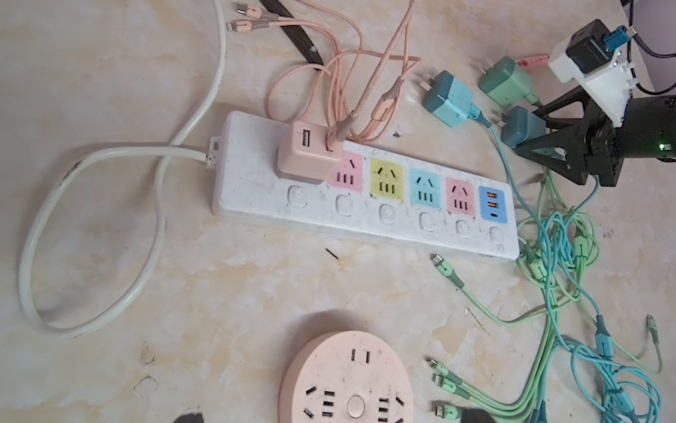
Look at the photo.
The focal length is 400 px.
The real-world distance between the peach-pink boxy plug at (303,155) and the round flat socket disc at (346,406) is approximately 173 mm.
Relative to the camera, the round flat socket disc at (346,406) sits at a depth of 292 mm.
The image puts the long white plastic power strip at (370,225) at a depth of 341 mm.
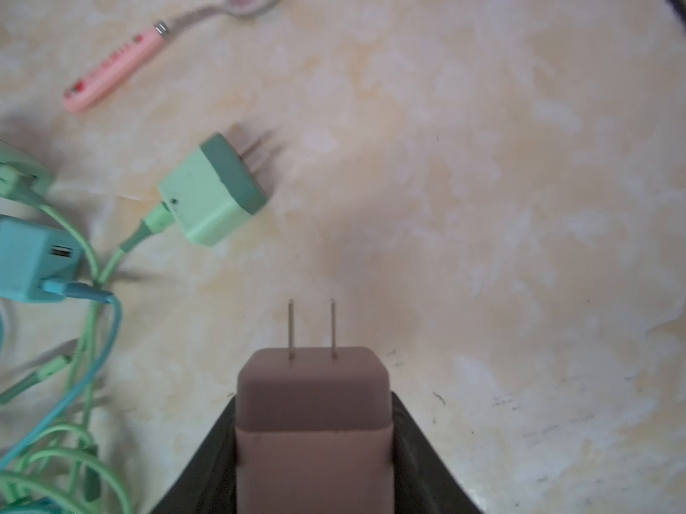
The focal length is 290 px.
The real-world distance between the peach-pink plug at (312,453) and the teal plug at (20,259) is approximately 184 mm.
Relative to the camera, the table at (537,222) sits at a depth of 160 mm.
The image puts the peach-pink plug at (312,453) at a depth of 75 mm.
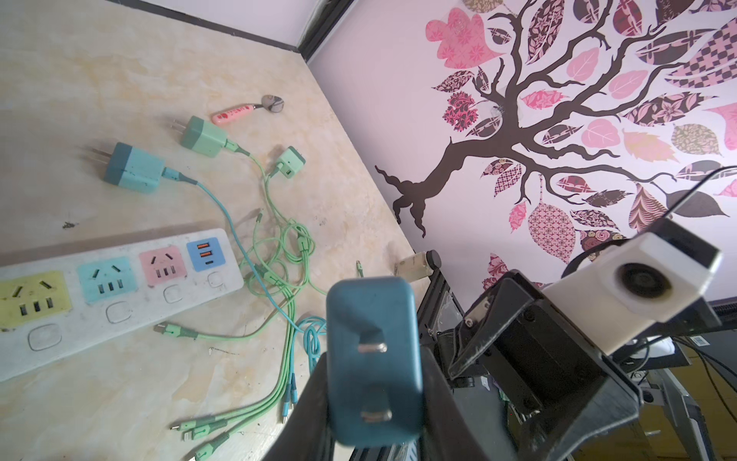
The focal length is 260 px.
The real-world distance between the power strip at (140,319) and point (611,404) is approximately 364 mm.
Relative to the camera, the power strip at (140,319) sits at a depth of 240 mm.
The image puts point (524,109) at a depth of 617 mm.
